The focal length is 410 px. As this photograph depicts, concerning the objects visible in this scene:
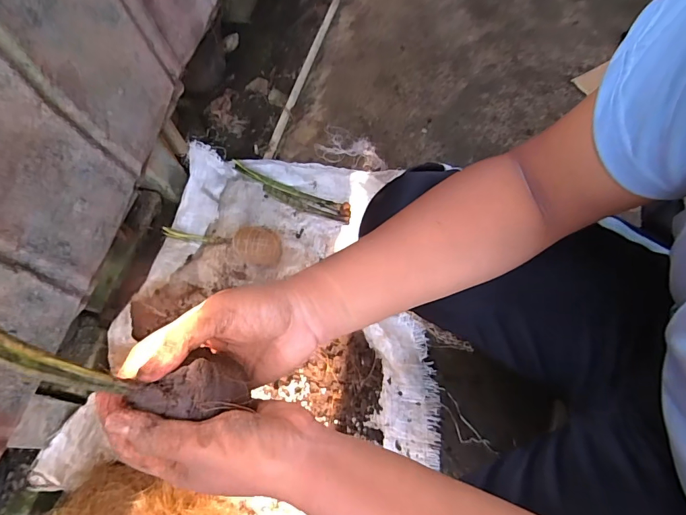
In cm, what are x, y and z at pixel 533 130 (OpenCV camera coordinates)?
(44.8, -29.9, 95.7)

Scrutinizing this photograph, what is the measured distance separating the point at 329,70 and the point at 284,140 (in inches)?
10.12

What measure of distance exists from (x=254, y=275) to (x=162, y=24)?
47.6 cm

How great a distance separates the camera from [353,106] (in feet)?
3.373

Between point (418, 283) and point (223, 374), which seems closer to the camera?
point (223, 374)

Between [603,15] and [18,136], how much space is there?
133.8 centimetres

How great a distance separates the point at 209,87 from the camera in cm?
105.3

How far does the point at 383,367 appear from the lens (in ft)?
2.456

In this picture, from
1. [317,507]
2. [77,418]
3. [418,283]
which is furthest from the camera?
[77,418]

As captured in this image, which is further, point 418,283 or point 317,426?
point 418,283

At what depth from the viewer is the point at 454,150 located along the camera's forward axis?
94.4 centimetres

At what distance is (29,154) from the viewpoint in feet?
1.621

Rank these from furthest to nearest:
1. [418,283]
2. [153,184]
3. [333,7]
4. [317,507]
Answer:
[333,7], [153,184], [418,283], [317,507]

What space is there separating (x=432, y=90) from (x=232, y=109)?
1.666 ft

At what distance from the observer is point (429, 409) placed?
2.305 feet

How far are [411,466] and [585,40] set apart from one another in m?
1.190

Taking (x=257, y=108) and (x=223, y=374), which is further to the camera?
(x=257, y=108)

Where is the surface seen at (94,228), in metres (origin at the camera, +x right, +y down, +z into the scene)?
(-0.355, -0.041, 0.581)

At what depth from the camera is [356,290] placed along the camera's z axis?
0.335 metres

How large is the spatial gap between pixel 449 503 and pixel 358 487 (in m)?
0.064

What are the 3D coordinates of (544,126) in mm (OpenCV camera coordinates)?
(474, -309, 959)

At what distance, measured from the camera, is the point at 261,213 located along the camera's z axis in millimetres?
913

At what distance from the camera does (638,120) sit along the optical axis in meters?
0.254
